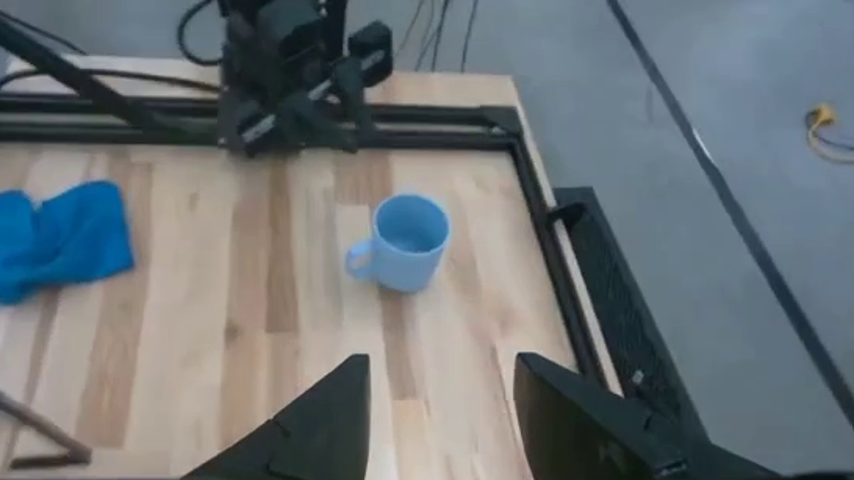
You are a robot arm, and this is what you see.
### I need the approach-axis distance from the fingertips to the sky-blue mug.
~43.2 cm

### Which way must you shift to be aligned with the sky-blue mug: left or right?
left

